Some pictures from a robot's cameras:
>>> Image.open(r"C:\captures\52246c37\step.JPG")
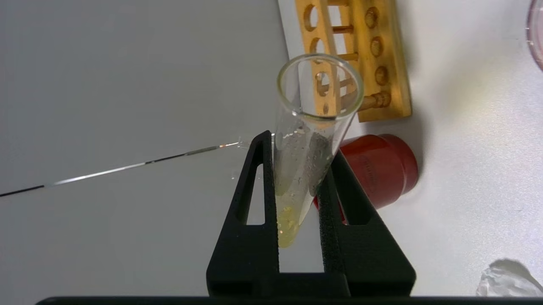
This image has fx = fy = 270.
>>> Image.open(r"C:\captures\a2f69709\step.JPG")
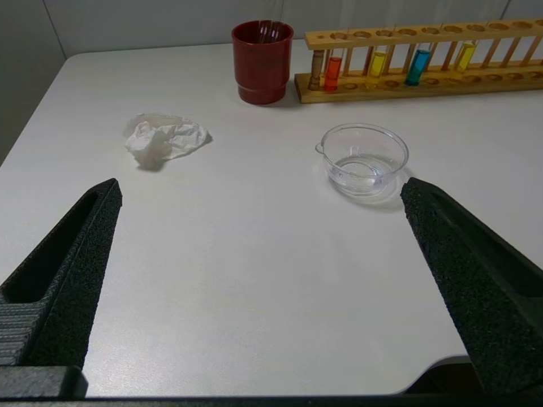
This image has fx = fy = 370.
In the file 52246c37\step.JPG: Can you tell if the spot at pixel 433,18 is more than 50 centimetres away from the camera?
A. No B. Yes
A

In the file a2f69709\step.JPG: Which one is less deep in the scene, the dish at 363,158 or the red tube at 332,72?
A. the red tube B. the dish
B

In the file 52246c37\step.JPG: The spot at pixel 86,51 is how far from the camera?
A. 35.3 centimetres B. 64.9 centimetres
A

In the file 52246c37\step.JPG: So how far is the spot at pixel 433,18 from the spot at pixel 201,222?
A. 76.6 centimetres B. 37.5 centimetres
B

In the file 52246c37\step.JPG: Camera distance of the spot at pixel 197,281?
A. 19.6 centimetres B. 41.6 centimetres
B

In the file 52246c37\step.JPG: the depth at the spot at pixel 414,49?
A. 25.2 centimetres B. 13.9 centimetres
A

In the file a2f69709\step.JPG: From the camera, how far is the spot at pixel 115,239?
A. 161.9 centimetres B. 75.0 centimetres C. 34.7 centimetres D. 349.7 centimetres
C

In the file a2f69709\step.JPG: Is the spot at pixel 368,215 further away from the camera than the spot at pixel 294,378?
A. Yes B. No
A

